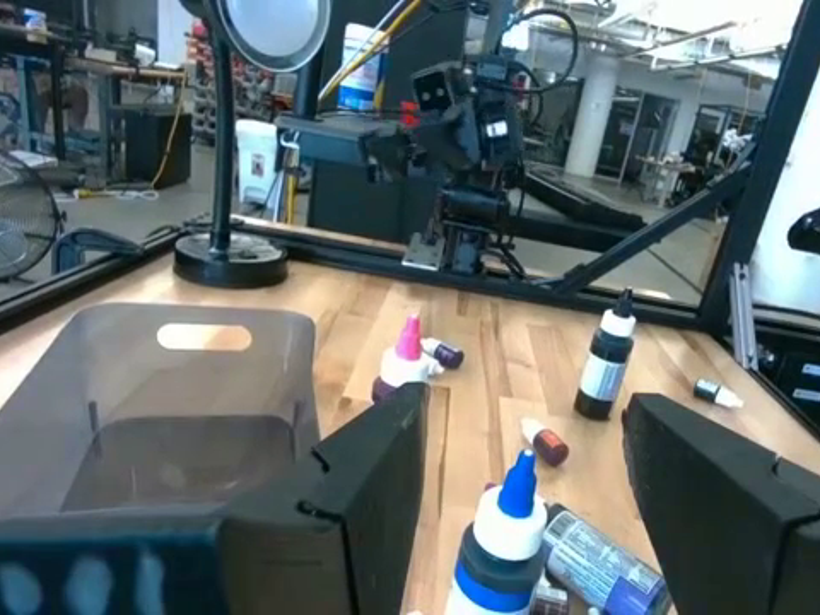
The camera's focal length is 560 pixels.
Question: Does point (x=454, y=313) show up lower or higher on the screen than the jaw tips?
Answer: Higher.

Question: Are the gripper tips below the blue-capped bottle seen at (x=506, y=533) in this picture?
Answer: No.

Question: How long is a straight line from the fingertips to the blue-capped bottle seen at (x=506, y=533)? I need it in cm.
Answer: 12.6cm.

